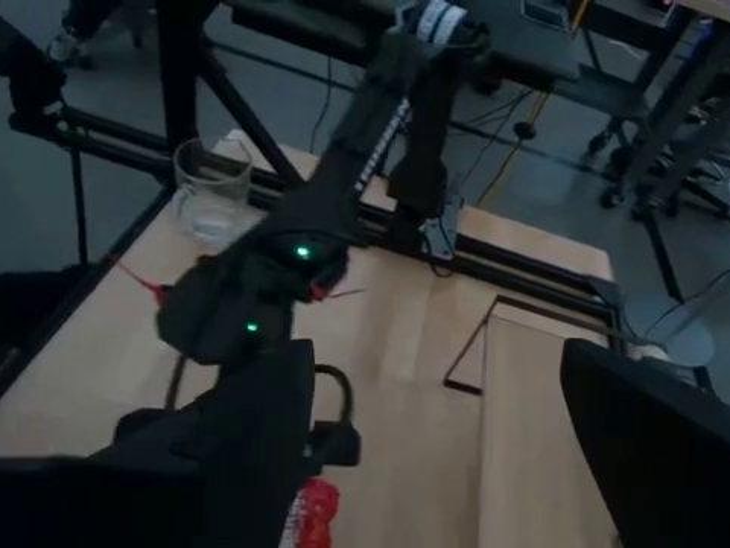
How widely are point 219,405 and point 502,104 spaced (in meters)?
3.302

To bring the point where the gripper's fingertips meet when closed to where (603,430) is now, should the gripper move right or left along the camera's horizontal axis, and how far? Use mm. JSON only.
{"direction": "right", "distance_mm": 26}

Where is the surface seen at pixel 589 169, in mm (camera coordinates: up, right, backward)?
(603, 1298, -2789)

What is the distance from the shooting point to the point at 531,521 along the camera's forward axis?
402 millimetres

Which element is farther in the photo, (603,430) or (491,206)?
(491,206)

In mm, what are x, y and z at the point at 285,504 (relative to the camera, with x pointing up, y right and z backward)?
(-41, -14, -89)

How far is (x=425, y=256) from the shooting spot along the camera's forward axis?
2.616ft

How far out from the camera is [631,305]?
2.005m

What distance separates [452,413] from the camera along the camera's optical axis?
2.056 feet

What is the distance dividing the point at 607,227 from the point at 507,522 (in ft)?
7.693

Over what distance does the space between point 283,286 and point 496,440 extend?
241 mm

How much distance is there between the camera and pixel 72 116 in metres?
0.822

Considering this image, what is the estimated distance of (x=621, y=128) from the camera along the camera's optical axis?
2.948 metres

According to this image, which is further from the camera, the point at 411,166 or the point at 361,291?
the point at 361,291

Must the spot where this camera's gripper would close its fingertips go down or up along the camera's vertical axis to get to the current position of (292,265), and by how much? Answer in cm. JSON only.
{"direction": "up", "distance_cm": 2.5}

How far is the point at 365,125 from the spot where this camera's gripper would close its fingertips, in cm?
33.7

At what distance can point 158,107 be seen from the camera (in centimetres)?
227.6

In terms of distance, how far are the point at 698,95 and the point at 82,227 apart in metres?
2.478

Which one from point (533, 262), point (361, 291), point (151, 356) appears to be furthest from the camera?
point (533, 262)

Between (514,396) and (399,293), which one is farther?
(399,293)

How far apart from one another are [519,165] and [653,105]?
0.839 metres

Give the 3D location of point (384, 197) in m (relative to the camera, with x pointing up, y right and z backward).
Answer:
(0.136, 0.035, -0.879)

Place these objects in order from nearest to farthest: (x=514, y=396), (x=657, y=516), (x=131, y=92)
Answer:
(x=657, y=516), (x=514, y=396), (x=131, y=92)

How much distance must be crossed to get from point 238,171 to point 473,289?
0.399 meters

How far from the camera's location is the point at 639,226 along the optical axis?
249.8cm

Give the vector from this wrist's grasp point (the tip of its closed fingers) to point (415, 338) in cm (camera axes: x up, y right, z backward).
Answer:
(-7.2, 5.6, -58.6)

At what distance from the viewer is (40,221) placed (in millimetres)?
1706
